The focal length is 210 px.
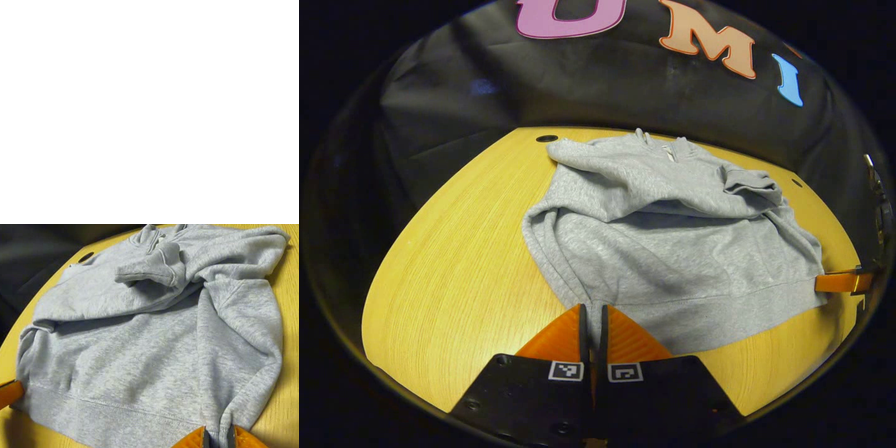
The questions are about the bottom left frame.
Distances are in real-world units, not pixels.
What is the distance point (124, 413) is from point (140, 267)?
15.2 centimetres

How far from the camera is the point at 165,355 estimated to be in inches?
7.71

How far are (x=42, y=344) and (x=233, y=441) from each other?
298mm

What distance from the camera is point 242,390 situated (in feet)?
0.460

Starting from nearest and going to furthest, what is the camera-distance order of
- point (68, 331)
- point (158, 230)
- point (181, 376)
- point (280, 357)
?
point (280, 357) < point (181, 376) < point (68, 331) < point (158, 230)

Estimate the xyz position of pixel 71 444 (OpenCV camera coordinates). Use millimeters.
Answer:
(-97, 126, 185)

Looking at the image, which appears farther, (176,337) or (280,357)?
(176,337)

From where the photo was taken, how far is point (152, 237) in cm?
42.6

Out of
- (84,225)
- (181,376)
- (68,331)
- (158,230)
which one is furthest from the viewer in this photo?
(84,225)

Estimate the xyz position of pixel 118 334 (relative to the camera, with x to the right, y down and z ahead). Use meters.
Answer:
(-0.036, -0.001, 0.236)

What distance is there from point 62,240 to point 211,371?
2.432 ft

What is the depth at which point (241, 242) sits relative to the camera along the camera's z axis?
0.673ft

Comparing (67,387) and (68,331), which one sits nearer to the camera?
(67,387)

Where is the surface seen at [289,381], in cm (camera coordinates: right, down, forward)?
(11.1, 4.2, 13.5)

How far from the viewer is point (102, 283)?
0.298m

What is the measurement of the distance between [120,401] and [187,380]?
6.6cm

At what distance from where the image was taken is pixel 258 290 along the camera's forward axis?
18.9cm

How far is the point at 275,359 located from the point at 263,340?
0.021m

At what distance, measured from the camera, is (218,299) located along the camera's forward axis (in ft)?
0.648

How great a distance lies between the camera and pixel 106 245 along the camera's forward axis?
0.578 m

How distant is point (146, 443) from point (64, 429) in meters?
0.106

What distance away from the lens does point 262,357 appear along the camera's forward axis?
15.5cm
